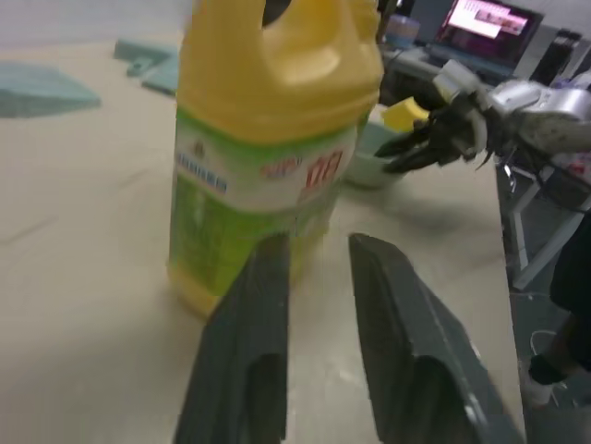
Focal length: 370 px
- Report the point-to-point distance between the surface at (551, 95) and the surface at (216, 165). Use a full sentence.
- The real-world distance between the surface at (551, 95) and the surface at (216, 165) is approximately 40.7 centimetres.
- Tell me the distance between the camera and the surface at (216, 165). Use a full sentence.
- From where the picture was taken, the surface at (216, 165) is about 17.3 centimetres away.
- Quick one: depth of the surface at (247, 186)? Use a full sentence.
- The surface at (247, 186) sits 17.9 centimetres from the camera.
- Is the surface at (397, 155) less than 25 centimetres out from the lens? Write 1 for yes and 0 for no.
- 0
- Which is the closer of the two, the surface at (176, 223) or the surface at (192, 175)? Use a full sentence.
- Of the surface at (176, 223) and the surface at (192, 175), the camera is closer to the surface at (192, 175).
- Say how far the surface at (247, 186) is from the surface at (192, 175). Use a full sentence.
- Measured point to point, the surface at (247, 186) and the surface at (192, 175) are 3.0 centimetres apart.
